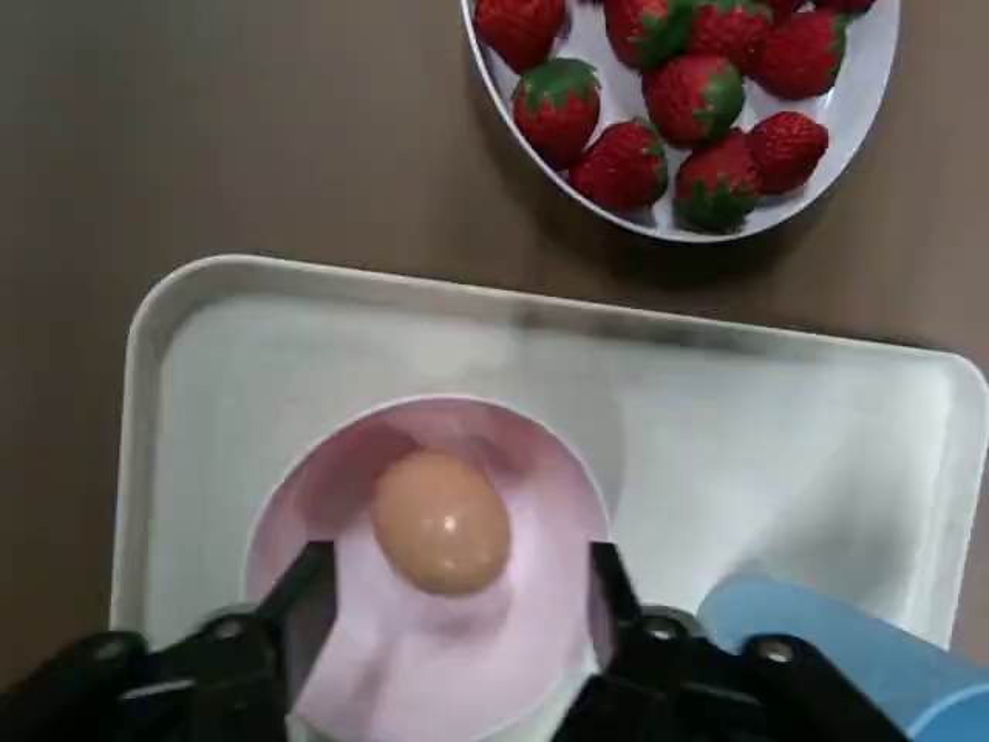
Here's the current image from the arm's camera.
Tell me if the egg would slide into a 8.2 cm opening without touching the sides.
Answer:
yep
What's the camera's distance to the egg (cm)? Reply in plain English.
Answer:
Seen from the camera, the egg lies at a depth of 16.8 cm.
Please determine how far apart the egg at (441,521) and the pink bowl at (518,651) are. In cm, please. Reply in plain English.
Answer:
In the real scene, the egg and the pink bowl are separated by 9.0 cm, point to point.
